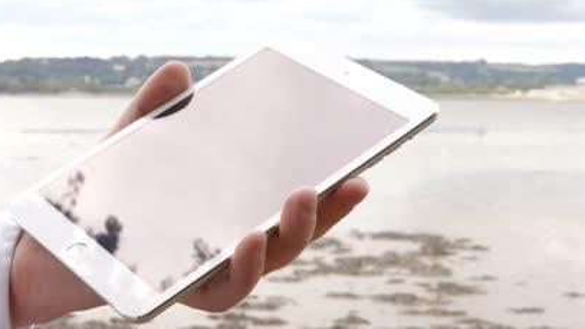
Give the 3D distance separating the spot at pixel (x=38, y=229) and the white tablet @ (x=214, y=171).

8.7 cm.

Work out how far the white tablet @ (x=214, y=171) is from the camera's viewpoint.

72.8 cm.

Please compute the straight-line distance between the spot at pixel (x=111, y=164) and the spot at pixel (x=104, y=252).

5.6 cm.

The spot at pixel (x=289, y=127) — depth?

74.2 cm.

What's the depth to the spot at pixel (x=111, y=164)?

75.1 cm.

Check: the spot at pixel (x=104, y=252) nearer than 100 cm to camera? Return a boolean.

True

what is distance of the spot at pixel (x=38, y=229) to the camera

72.7 cm.

